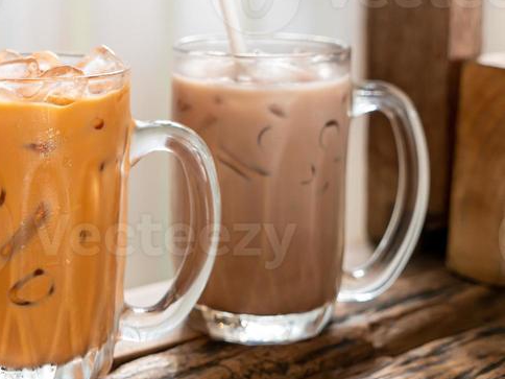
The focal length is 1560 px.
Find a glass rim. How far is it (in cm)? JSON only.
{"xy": [25, 79], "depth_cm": 63.1}
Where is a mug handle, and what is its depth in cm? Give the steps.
Position in the image: (196, 234)
Opposite edges: (167, 332), (184, 125)
Apparent size = sqrt((184 - 167)^2 + (332 - 125)^2) = 208 px
Actual size ≈ 8.9 cm
Depth = focal length * actual size / apparent size = 1560 * 8.9 / 208 = 66.8 cm
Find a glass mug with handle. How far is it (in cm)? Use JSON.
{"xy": [44, 220], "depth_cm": 62.7}
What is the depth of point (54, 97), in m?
0.626
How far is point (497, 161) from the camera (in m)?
0.781
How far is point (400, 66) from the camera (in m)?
0.838
